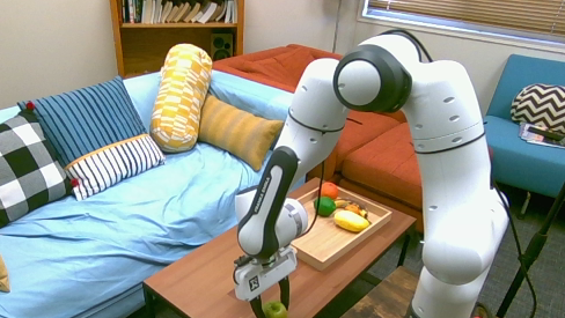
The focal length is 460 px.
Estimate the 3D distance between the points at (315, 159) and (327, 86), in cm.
13.9
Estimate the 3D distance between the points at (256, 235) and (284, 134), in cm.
21.1
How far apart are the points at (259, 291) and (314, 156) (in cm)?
38.7
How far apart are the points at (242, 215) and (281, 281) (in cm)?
22.6
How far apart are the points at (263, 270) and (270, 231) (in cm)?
20.8
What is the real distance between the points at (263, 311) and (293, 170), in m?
0.417
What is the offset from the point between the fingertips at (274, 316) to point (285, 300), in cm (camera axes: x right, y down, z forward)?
2.8, -4.0, 1.0
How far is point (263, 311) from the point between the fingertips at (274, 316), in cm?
6.3
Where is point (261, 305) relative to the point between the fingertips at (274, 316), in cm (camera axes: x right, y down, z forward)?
-3.9, -3.6, -5.7
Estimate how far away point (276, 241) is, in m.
0.957
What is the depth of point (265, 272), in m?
1.136
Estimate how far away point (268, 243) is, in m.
0.953
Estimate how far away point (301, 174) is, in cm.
89.6
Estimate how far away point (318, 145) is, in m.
0.875
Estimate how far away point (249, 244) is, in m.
0.971
